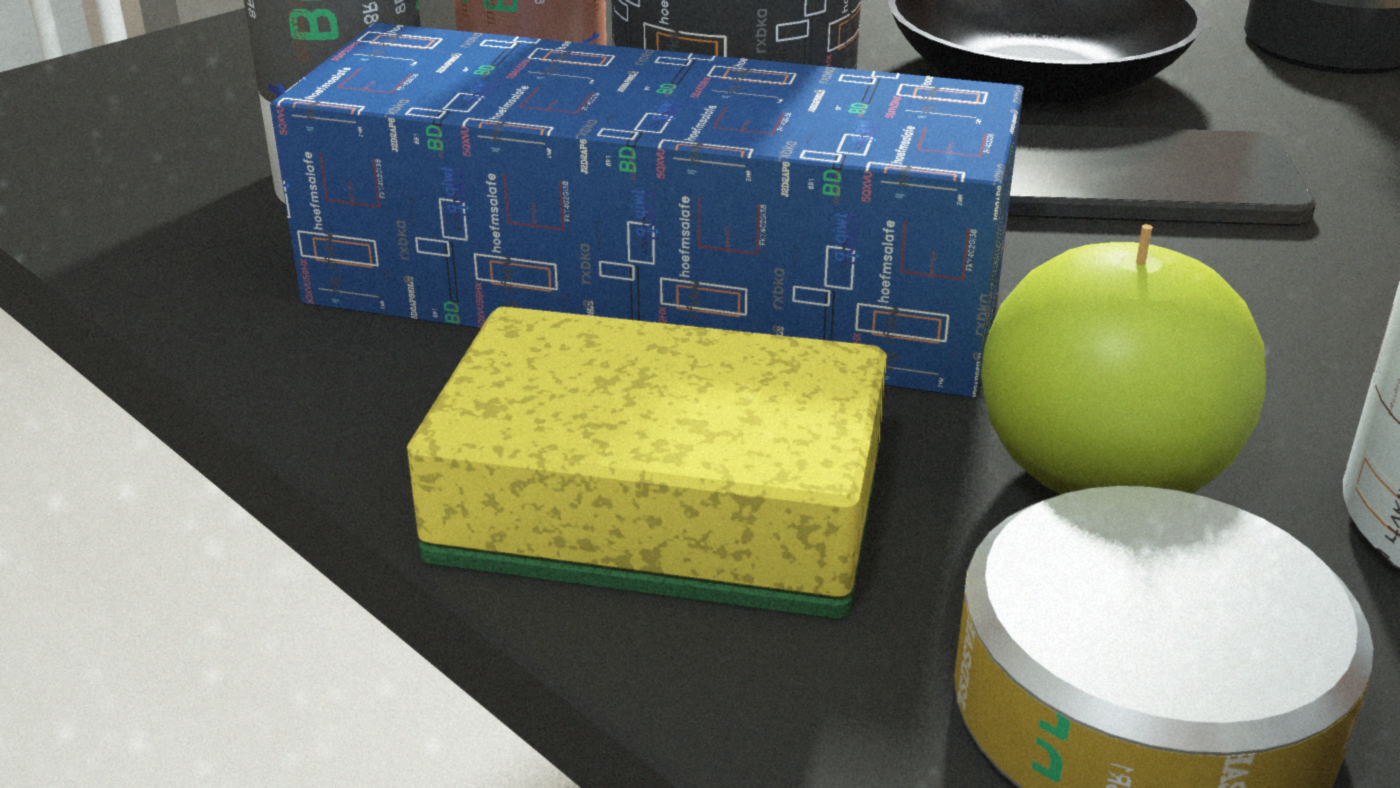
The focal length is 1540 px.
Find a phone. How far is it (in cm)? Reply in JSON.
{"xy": [1156, 176], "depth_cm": 56.9}
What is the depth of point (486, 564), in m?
0.388
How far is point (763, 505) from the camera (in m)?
0.360
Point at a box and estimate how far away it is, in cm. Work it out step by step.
Pixel: (652, 192)
Edges: (277, 152), (1003, 242)
Span in the image = sqrt((1003 - 277)^2 + (242 - 152)^2) = 732 px
Actual span ≈ 22.2 cm
Distance from the camera = focal length * actual span / span in the image = 1540 * 22.2 / 732 = 46.7 cm
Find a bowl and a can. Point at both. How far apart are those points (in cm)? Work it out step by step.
Bowl: pixel (1051, 40), depth ≈ 69.9 cm
Can: pixel (1157, 647), depth ≈ 31.6 cm
Gap in the image plane ≈ 22.3 cm
Depth gap = 69.9 - 31.6 = 38.3 cm
Distance = sqrt(gap in the image plane^2 + depth gap^2) = sqrt(22.3^2 + 38.3^2) = 44.3 cm
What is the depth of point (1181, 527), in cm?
34.9
